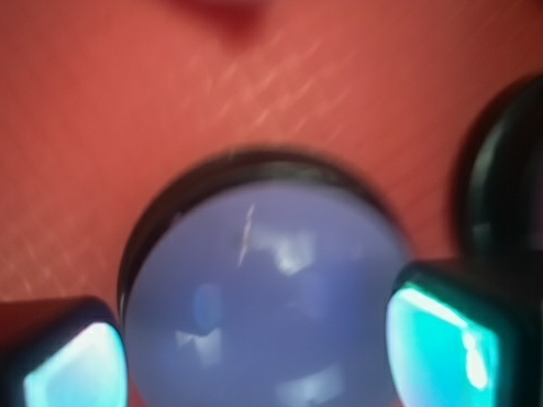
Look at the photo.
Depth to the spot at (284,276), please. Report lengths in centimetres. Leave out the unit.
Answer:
8
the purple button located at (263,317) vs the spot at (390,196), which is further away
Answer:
spot at (390,196)
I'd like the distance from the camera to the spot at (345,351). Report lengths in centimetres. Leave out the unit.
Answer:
8
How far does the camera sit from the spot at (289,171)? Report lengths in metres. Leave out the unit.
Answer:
0.09
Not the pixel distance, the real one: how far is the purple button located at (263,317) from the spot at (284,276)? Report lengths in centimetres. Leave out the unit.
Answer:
1
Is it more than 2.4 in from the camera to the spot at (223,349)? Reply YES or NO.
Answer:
YES
